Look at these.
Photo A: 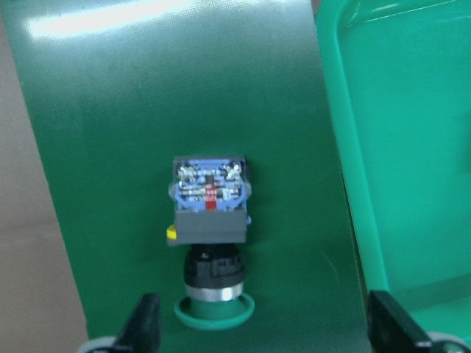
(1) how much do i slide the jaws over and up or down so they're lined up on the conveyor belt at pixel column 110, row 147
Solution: 3 inches left; 3 inches up
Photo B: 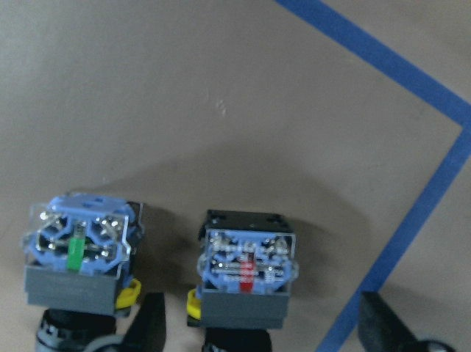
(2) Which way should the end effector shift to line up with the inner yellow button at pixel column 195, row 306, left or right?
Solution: Left
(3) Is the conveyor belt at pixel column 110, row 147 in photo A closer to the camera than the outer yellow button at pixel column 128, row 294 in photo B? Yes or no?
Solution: No
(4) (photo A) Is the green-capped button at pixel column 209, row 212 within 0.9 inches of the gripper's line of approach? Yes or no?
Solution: No
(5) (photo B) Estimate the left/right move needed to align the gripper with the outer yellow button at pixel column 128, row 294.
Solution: 2 inches left
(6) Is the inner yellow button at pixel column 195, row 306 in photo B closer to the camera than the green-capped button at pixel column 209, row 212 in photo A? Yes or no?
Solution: Yes
